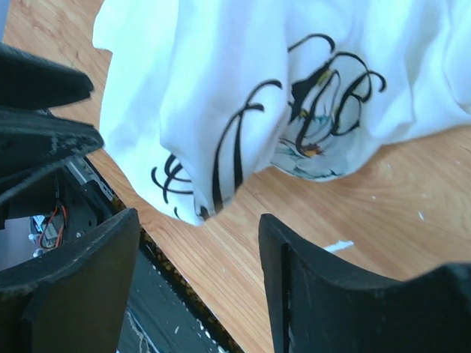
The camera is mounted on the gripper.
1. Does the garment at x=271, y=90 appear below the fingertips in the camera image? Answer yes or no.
No.
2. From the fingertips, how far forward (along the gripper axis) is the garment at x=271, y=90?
Approximately 0.025 m.
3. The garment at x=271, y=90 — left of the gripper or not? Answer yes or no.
no
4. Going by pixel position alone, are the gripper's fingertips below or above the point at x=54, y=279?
Above.
